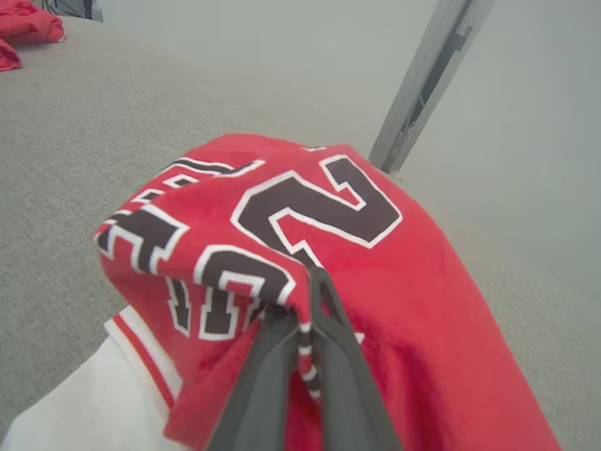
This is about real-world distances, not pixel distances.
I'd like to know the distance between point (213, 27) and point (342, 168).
The Euclidean distance from point (213, 27) to point (342, 168) measures 78.2 cm.
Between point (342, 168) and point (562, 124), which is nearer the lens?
Measured from the camera, the closer of point (562, 124) and point (342, 168) is point (342, 168).
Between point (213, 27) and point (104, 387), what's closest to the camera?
Between point (104, 387) and point (213, 27), the nearer to the camera turns out to be point (104, 387).
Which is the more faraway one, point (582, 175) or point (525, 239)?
Checking point (582, 175) against point (525, 239), the farther from the camera turns out to be point (525, 239).
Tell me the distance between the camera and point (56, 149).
The distance from the camera to point (56, 149) is 22.1 cm.
